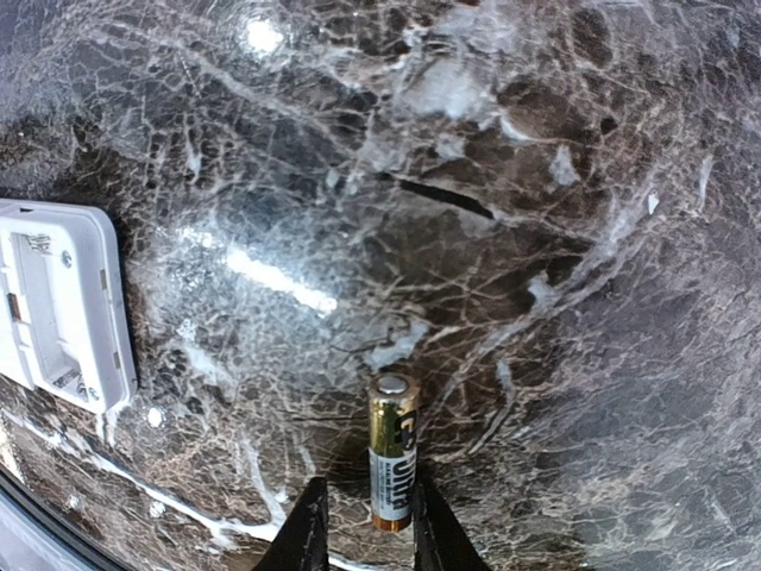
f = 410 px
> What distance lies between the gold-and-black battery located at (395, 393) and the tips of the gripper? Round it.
That's about 3 cm.
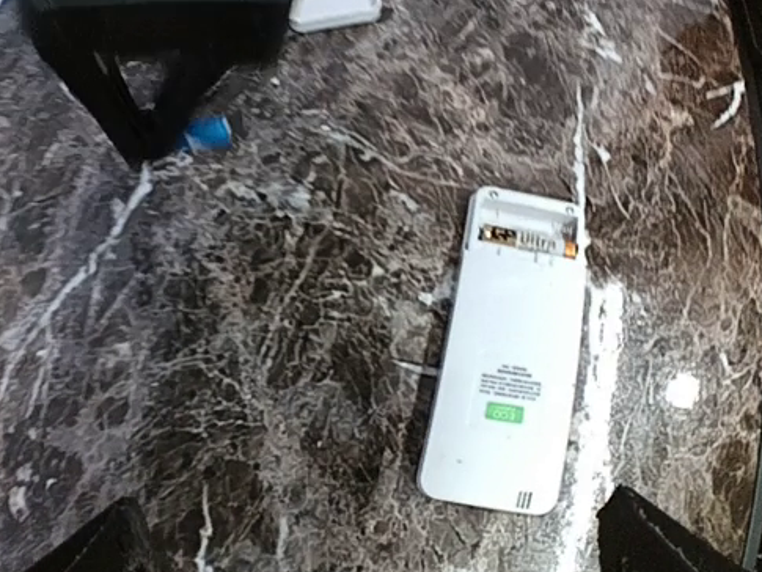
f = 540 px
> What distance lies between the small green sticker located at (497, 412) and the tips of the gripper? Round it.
That's about 11 cm.
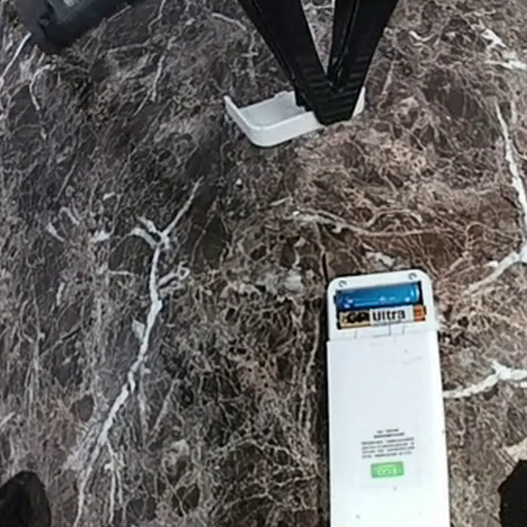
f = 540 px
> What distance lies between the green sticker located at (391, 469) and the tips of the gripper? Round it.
That's about 15 cm.
